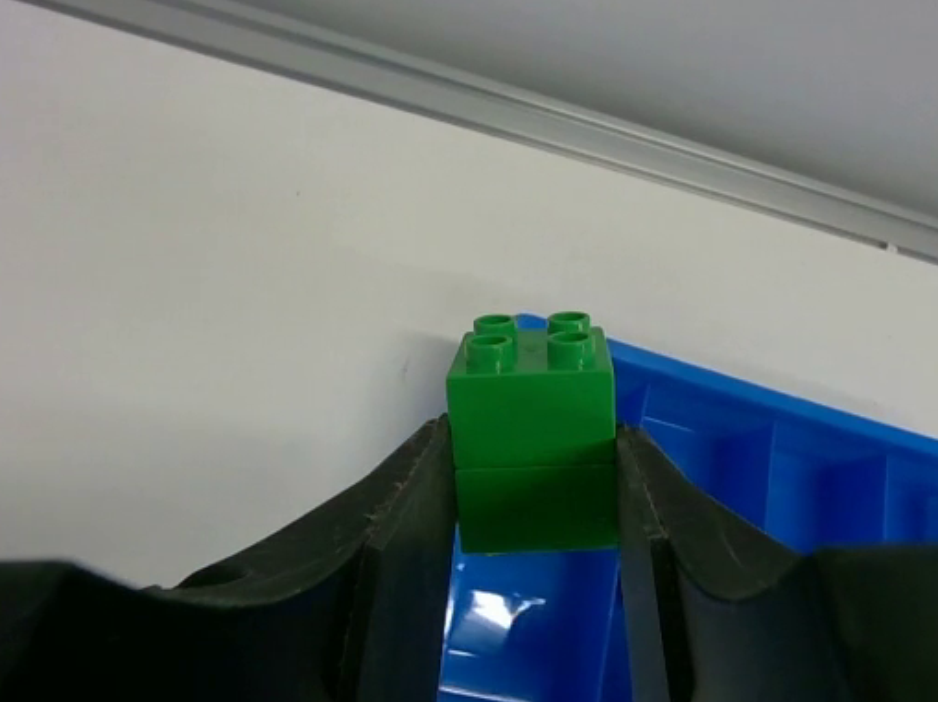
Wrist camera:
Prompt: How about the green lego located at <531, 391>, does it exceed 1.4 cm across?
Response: yes

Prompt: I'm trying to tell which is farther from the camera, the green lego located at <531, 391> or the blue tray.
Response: The blue tray is deeper.

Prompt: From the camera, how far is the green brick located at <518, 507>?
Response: Looks like 14.2 cm.

